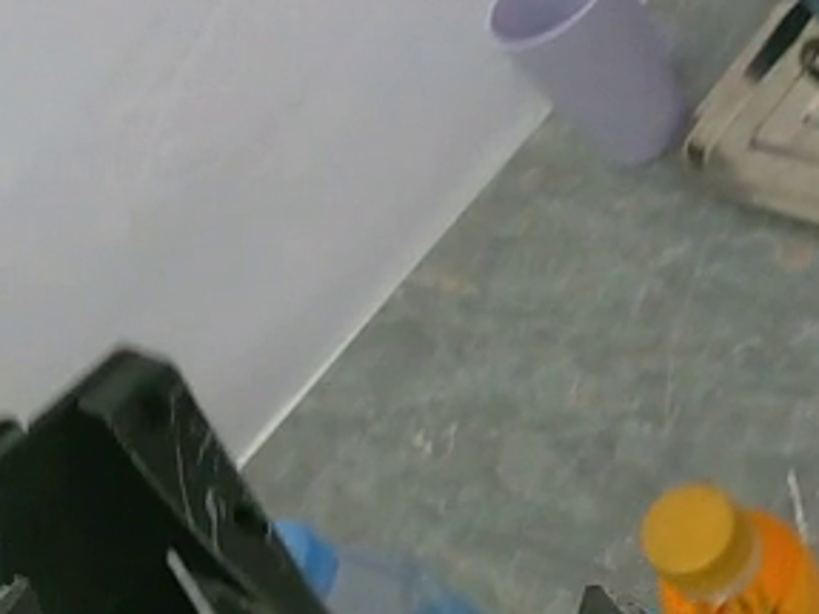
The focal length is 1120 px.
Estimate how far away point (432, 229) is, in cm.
83.3
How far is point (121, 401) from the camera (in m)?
0.239
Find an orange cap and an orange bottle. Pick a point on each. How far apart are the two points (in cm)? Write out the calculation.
Orange cap: at (694, 532), depth: about 42.7 cm
Orange bottle: at (746, 589), depth: about 43.1 cm
Offset across the image: about 3.1 cm
Depth offset = 43.1 - 42.7 = 0.4 cm
Straight-line distance = sqrt(offset across the image^2 + depth offset^2) = sqrt(3.1^2 + 0.4^2) = 3.1 cm
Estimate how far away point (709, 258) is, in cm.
64.4
